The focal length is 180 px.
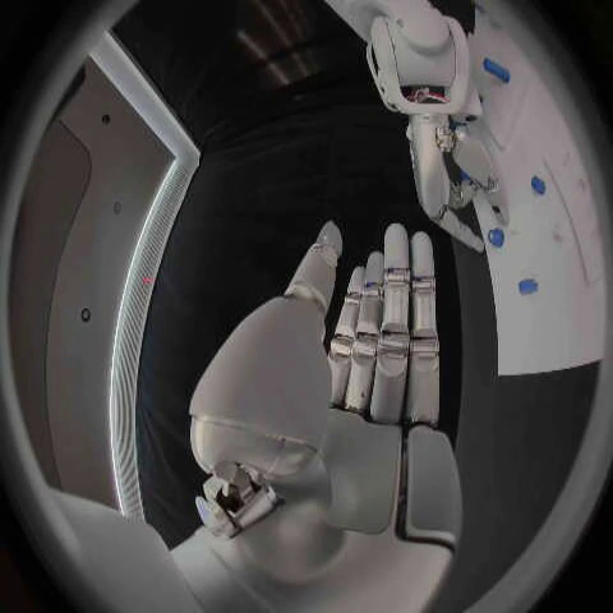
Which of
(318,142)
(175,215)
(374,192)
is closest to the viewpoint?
(374,192)

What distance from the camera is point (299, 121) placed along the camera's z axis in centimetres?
88.7

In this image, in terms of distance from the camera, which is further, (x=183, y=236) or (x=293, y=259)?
(x=183, y=236)

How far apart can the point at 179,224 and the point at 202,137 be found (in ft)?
2.408

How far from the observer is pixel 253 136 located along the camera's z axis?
1.023 meters

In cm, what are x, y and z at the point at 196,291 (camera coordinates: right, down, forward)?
(-60.0, -5.3, 79.9)

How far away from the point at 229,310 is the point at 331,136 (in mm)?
882

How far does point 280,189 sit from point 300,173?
0.395 ft

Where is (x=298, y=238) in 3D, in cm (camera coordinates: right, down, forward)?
(-4.4, -21.0, 66.4)

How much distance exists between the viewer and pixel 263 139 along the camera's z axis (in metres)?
0.956

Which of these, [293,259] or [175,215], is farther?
[175,215]

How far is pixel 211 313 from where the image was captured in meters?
0.729

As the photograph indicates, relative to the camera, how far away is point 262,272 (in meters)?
0.681

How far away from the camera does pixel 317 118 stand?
0.845m

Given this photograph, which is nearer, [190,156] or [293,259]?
[293,259]

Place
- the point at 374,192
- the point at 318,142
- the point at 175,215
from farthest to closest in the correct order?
the point at 175,215
the point at 318,142
the point at 374,192

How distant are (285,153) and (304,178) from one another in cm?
25.4

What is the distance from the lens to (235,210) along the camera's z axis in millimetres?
843

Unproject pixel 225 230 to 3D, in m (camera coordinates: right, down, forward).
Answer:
(-0.448, -0.316, 0.828)

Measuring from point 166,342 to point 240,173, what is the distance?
0.953 meters

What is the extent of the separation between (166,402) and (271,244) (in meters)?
0.915

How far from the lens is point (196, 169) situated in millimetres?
1206

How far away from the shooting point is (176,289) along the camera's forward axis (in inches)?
34.31
